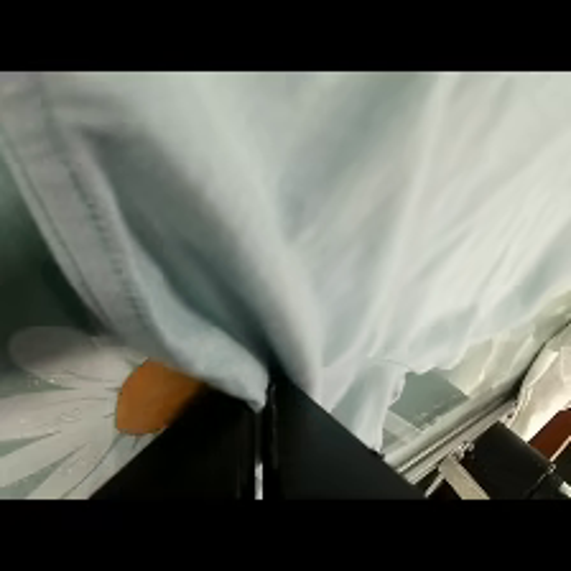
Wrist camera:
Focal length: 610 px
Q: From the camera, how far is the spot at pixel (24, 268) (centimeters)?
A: approx. 11.6 cm
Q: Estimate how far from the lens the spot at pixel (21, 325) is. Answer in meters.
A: approx. 0.124 m
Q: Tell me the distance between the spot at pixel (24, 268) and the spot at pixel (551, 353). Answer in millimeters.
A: approx. 688 mm
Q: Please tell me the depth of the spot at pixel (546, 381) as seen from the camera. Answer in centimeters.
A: approx. 71.7 cm
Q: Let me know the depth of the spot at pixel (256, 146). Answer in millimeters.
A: approx. 136 mm
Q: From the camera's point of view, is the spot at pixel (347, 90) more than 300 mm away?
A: no
